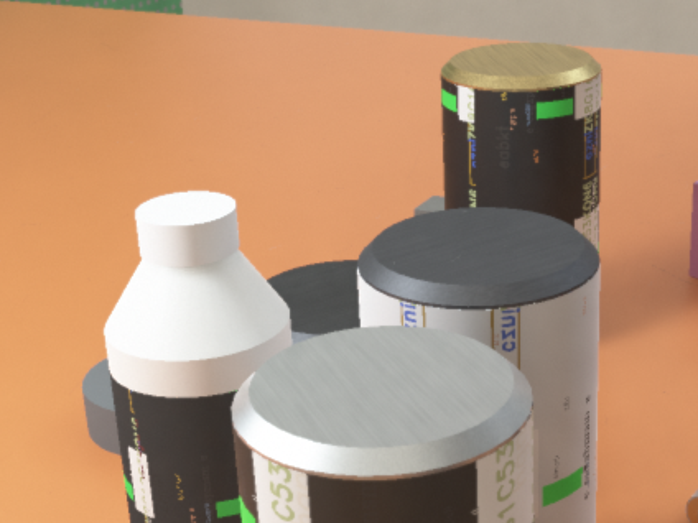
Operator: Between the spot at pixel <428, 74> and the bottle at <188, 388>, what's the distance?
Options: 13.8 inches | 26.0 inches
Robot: 26.0 inches
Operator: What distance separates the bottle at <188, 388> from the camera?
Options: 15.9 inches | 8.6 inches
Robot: 15.9 inches
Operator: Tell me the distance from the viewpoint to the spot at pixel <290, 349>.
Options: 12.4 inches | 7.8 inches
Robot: 12.4 inches
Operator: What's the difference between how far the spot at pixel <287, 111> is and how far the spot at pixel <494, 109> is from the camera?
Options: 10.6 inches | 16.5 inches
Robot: 16.5 inches
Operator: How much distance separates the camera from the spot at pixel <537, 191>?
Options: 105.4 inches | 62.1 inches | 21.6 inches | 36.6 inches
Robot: 21.6 inches
